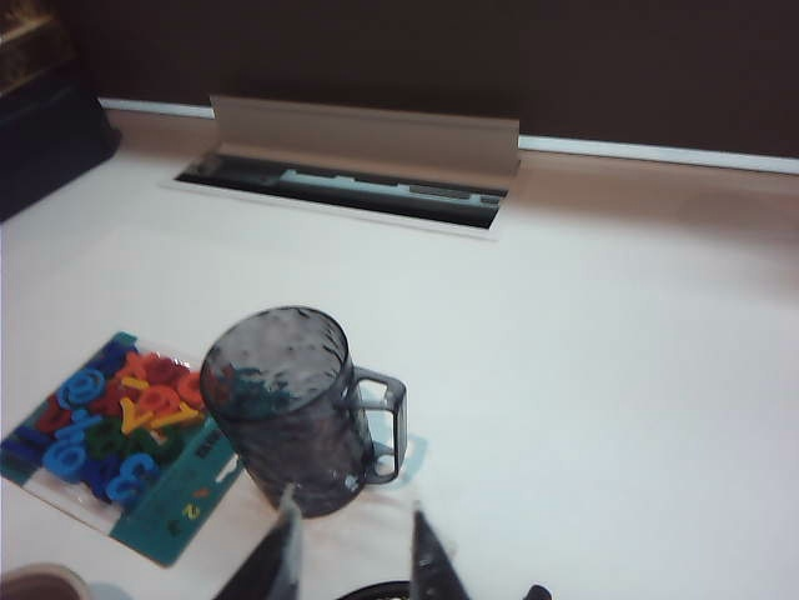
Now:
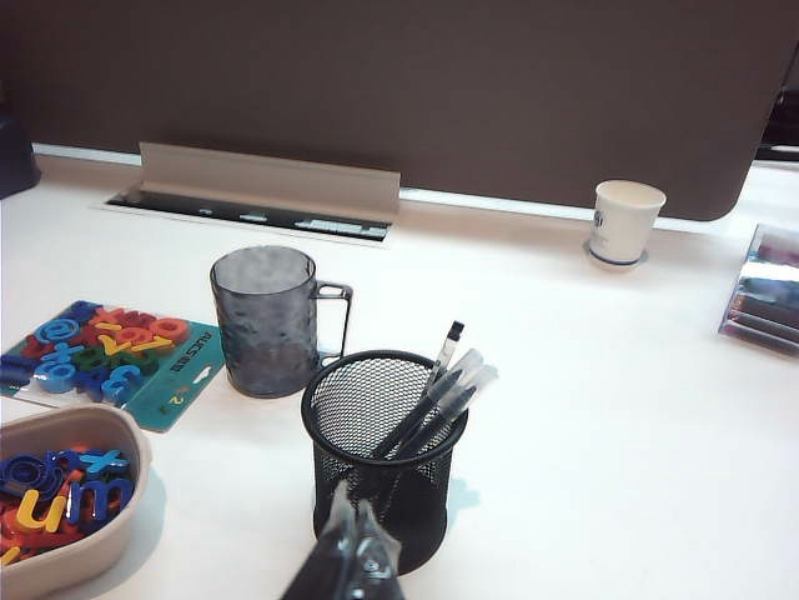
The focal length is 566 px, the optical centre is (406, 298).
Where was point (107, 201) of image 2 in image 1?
[178, 176]
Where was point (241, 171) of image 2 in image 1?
[321, 128]
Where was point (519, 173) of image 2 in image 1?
[704, 109]
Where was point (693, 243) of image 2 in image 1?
out of view
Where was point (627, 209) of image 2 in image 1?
out of view
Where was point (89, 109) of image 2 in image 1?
[156, 59]
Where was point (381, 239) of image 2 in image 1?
[488, 224]
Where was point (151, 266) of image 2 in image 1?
[205, 277]
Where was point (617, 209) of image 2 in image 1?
out of view
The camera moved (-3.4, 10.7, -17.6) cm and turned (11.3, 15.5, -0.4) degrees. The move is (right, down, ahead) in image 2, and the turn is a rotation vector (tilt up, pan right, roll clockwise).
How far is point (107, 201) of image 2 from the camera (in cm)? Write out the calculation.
Same point in image 1: (178, 176)
Lens distortion: small
With the camera's turn undone = (178, 176) rotated by (-11.3, -15.5, 0.4) degrees = (-18, 277)
Shift in x = -18 - 107 = -125 px
Pixels from centre = -18 - 406 = -424 px
Depth = (focal length × move right - pixels from centre × move ahead) / shift = (566 × (-3.4) - (-424) × (-17.6)) / (-125) = (-1924.4 - 7462.4) / (-125) = -9386.8 / (-125) = 75.1 cm
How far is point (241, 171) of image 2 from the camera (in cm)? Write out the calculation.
Same point in image 1: (321, 128)
Lens distortion: small
With the camera's turn undone = (321, 128) rotated by (-11.3, -15.5, 0.4) degrees = (161, 235)
Shift in x = 161 - 241 = -80 px
Pixels from centre = 161 - 406 = -245 px
Depth = (focal length × move right - pixels from centre × move ahead) / shift = (566 × (-3.4) - (-245) × (-17.6)) / (-80) = (-1924.4 - 4312) / (-80) = -6236.4 / (-80) = 78.0 cm
